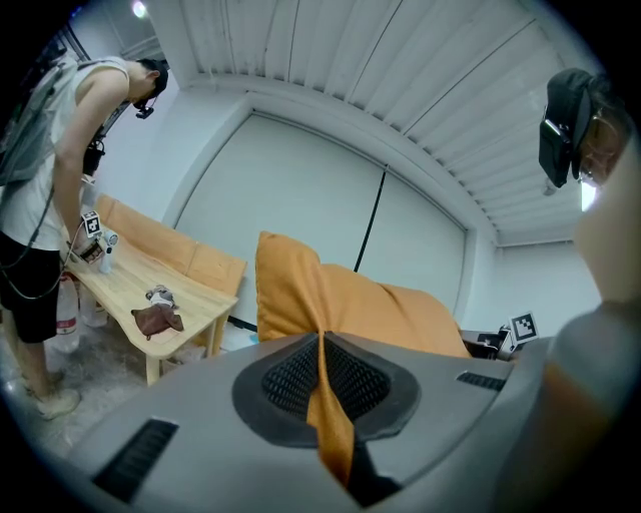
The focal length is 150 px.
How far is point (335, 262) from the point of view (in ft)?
4.540

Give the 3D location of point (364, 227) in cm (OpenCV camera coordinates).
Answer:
(45.9, -31.1, 146.3)

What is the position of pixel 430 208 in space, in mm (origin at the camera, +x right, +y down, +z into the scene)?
(1460, -655, 1658)

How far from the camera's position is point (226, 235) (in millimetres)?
1200

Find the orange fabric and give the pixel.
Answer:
(331,421)

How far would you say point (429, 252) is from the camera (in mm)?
1607

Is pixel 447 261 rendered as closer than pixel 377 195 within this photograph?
No

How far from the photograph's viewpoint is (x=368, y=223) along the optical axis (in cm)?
147.4

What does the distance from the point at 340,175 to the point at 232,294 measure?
57.79 inches

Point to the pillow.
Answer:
[341,301]

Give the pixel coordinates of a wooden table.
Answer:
[150,301]

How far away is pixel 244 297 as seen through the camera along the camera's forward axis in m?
1.205

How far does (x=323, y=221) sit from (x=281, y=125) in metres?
1.243

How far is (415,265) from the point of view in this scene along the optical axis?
1.553 m

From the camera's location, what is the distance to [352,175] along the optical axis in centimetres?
147.1

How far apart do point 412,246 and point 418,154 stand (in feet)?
3.597

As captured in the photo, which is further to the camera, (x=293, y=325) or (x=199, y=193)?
(x=199, y=193)

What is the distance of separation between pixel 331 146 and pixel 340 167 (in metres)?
0.293

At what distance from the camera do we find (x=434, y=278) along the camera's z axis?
63.11 inches

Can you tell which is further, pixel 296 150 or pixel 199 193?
pixel 296 150
